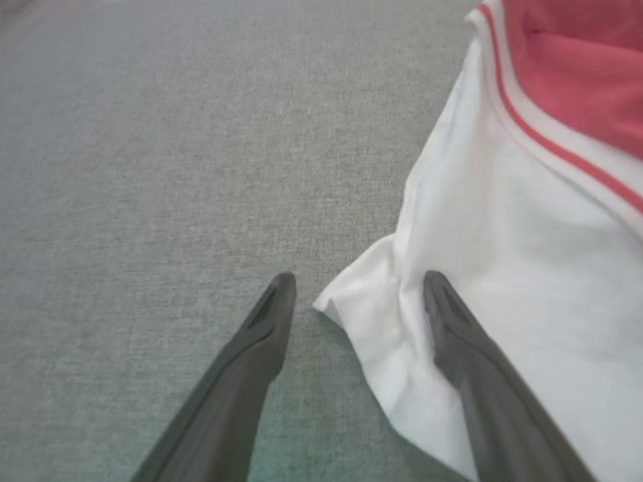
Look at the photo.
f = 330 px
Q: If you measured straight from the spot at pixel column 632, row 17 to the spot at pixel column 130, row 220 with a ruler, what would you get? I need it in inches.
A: 7.6 inches
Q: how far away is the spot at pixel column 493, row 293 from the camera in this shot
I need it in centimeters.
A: 9.8 centimeters
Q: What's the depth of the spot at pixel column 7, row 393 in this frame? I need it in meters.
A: 0.114 meters
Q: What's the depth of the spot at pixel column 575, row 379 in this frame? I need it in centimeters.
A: 8.0 centimeters
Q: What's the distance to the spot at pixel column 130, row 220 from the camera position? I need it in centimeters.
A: 14.2 centimeters
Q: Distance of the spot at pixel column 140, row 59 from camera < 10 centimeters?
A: No
